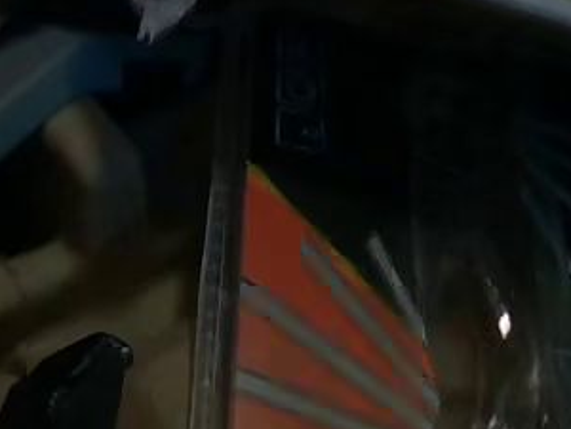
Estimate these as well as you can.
Q: which is deeper the point at (227, 386) or the point at (92, 157)
A: point at (92, 157)
Q: which is deeper the point at (227, 42) or the orange blister pack at (423, 428)
A: point at (227, 42)
Q: What depth would a depth sensor at the camera report for the point at (472, 363)? Measure in centimeters. Just the number.
A: 14
Q: From where this photo was taken, how far away is the point at (315, 426)? Measure in centimeters. Just the number.
A: 12
Q: how far away is the point at (225, 155) from the camera in this shot
Measure in centimeters. Just the number.
A: 15
